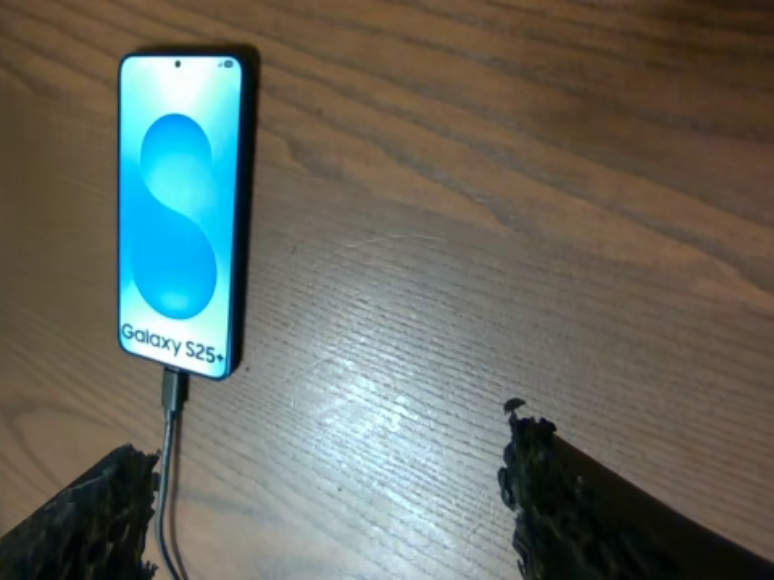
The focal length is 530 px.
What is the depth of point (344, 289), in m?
0.239
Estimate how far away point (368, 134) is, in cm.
22.2
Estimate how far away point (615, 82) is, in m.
0.183
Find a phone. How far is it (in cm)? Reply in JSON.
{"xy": [187, 87], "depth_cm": 24.1}
